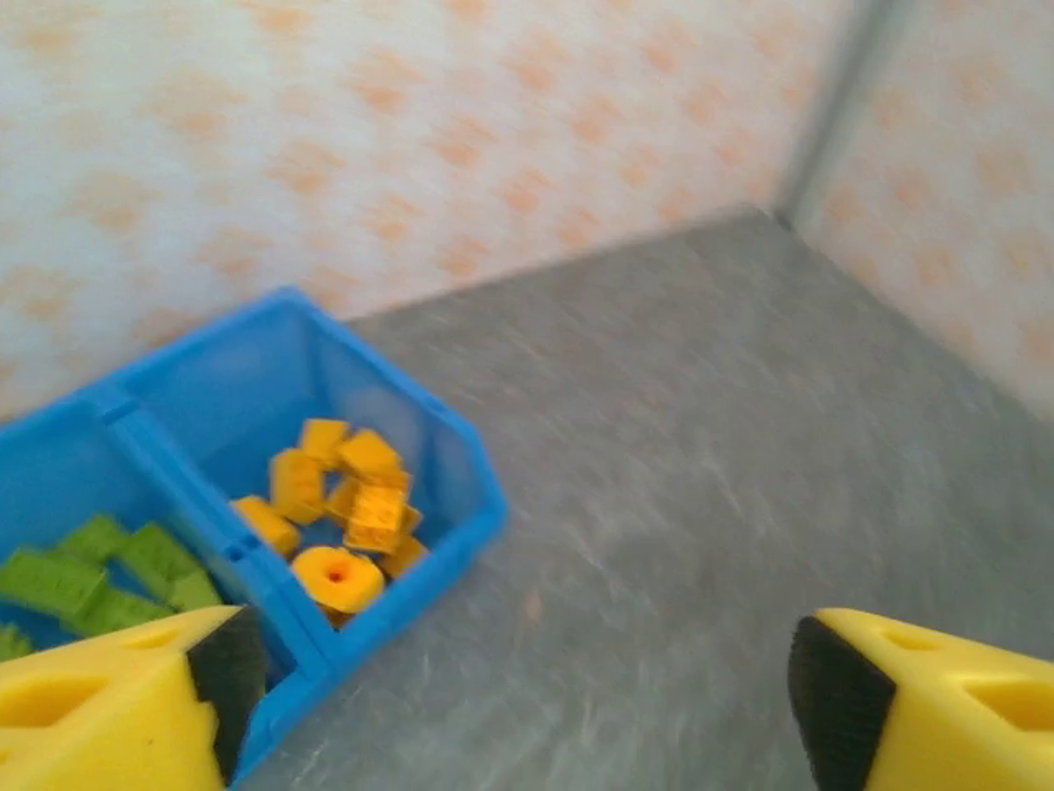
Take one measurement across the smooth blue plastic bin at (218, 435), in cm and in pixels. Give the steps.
Actual span ~ 25.1 cm
Edge pixels: (110, 375), (391, 636)
Apparent span = sqrt((391 - 110)**2 + (636 - 375)**2) = 384 px
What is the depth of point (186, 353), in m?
0.450
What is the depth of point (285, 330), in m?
0.507
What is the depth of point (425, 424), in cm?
44.8
